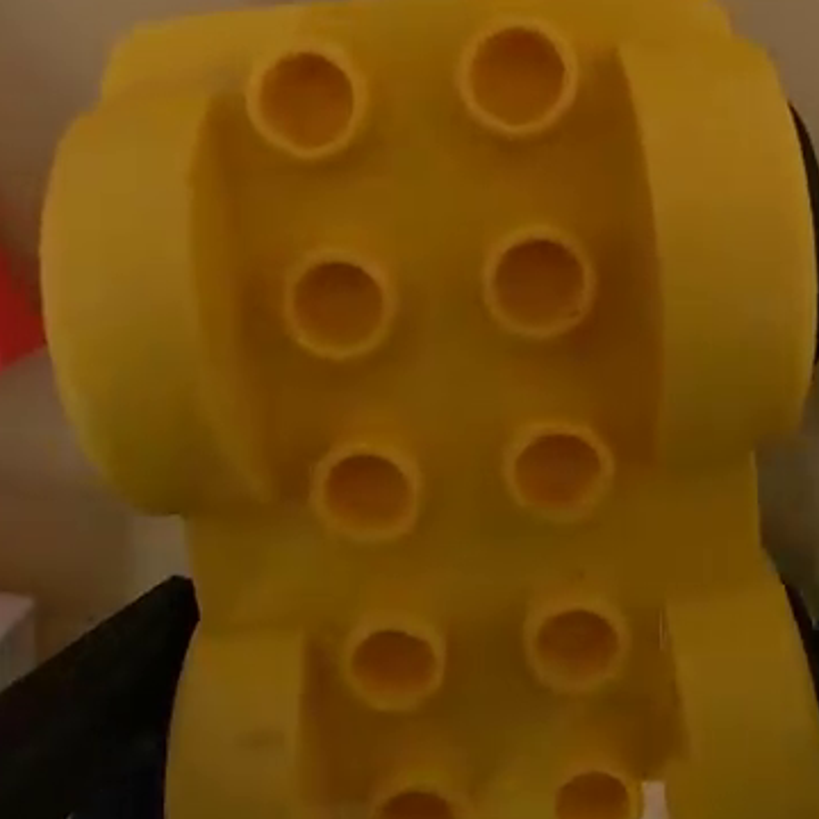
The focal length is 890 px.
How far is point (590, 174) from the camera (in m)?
0.069
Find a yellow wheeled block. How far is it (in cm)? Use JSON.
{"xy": [431, 280], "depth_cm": 7.0}
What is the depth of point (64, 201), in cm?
6.3
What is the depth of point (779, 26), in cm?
9.1
